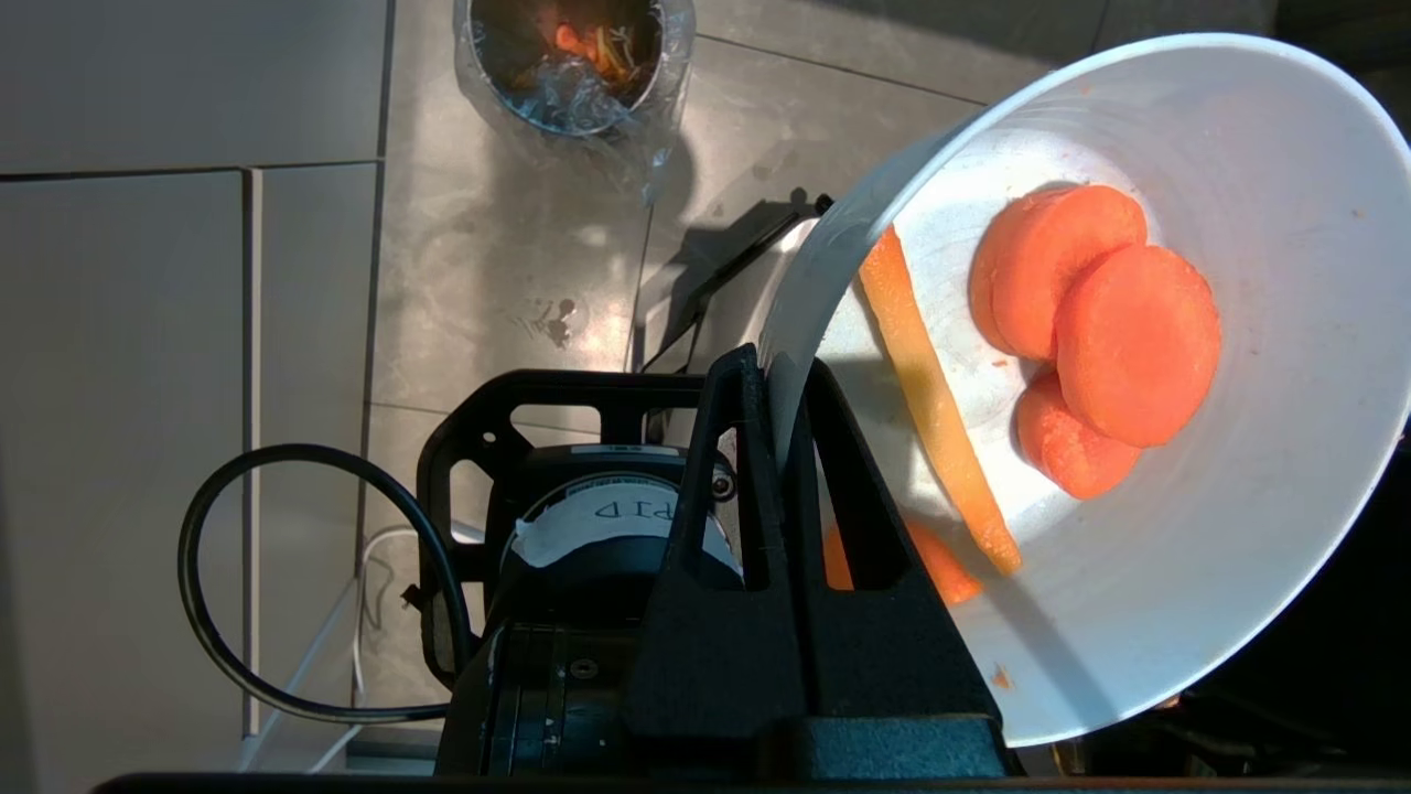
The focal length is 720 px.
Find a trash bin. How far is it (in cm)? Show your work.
Pixel: (574, 67)
Opposite edges: (469, 99), (682, 99)
Apparent size = 682 − 469 = 213 px
True size ≈ 21.4 cm
Distance from the camera = focal length × true size / apparent size = 720 × 21.4 / 213 = 72.3 cm
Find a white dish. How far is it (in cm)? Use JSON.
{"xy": [1269, 462], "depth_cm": 18.9}
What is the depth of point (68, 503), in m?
0.42
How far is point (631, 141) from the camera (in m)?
0.73
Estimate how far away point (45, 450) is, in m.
0.39
